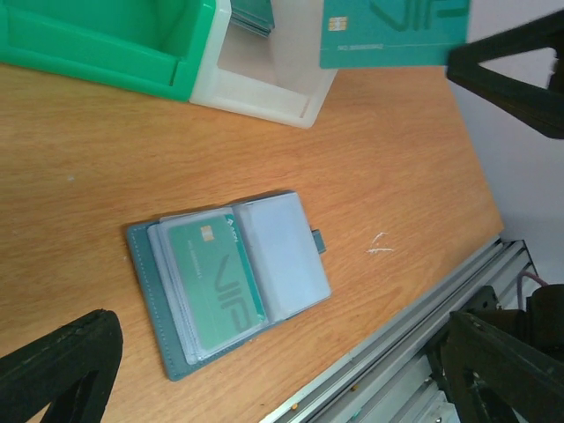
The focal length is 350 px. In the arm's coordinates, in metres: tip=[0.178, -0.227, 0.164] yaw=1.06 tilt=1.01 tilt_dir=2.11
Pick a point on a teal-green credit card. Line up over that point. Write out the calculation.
Teal-green credit card: at (208, 248)
Where the gripper would land: (125, 335)
Offset right in the image ≈ 0.044 m
Offset up in the image ≈ 0.059 m
Image right, in the arm's axes = (cos(yaw), sin(yaw)) = (cos(1.06), sin(1.06)) = (0.489, 0.872)
Image up, in the arm's axes = (-sin(yaw), cos(yaw)) = (-0.872, 0.489)
Move = offset right × image right + offset up × image up = 0.044 × (0.489, 0.872) + 0.059 × (-0.872, 0.489) = (-0.030, 0.067) m
New position = tip + move = (0.178, -0.227) + (-0.030, 0.067) = (0.148, -0.160) m
Length of the move = √((-0.030)² + 0.067²) = 0.073 m
Lined up already (within 0.02 m)? 0.073 ≥ 0.02, so no
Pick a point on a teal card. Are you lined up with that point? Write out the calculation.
Teal card: at (365, 33)
Where the gripper would land: (125, 335)
Offset right in the image ≈ 0.073 m
Offset up in the image ≈ 0.173 m
Image right, in the arm's axes = (cos(yaw), sin(yaw)) = (cos(1.06), sin(1.06)) = (0.489, 0.872)
Image up, in the arm's axes = (-sin(yaw), cos(yaw)) = (-0.872, 0.489)
Move = offset right × image right + offset up × image up = 0.073 × (0.489, 0.872) + 0.173 × (-0.872, 0.489) = (-0.115, 0.148) m
New position = tip + move = (0.178, -0.227) + (-0.115, 0.148) = (0.063, -0.079) m
Length of the move = √((-0.115)² + 0.148²) = 0.187 m
Lined up (within 0.02 m)? 0.187 ≥ 0.02, so no
